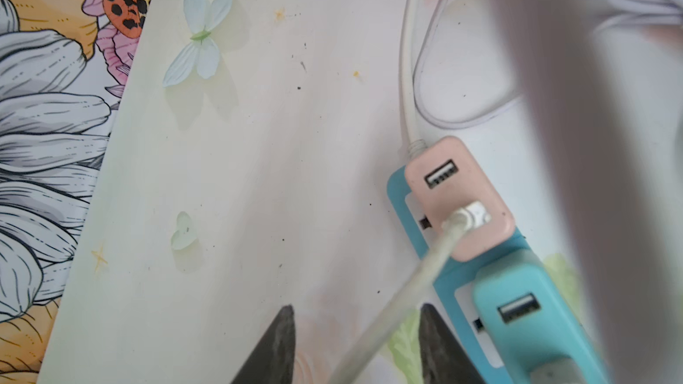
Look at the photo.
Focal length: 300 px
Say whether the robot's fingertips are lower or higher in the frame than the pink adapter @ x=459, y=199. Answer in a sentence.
In the frame, the robot's fingertips appear lower than the pink adapter @ x=459, y=199.
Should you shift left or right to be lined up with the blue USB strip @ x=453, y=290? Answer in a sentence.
Relative to my fingers, the blue USB strip @ x=453, y=290 is on my right.
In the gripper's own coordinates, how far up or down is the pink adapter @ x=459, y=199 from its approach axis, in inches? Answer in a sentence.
The gripper's vertical error to the pink adapter @ x=459, y=199, expressed in its own frame, is 1.0 inches up.
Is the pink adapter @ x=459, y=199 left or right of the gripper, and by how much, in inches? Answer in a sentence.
I need to move sideways to line up with the pink adapter @ x=459, y=199, and the move is 1.5 inches to the right.
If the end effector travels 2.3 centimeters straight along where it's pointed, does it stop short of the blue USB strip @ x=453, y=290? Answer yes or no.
Yes.
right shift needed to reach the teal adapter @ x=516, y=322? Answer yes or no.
Yes.
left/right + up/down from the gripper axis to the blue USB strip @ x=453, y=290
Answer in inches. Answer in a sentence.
The alignment correction needed for the blue USB strip @ x=453, y=290 in the gripper's frame is 1.8 inches to the right and 1.3 inches down.
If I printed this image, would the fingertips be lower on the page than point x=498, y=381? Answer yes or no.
No.
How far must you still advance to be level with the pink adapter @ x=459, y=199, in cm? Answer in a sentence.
To be level with the pink adapter @ x=459, y=199, the gripper must still advance 2.9 centimeters.
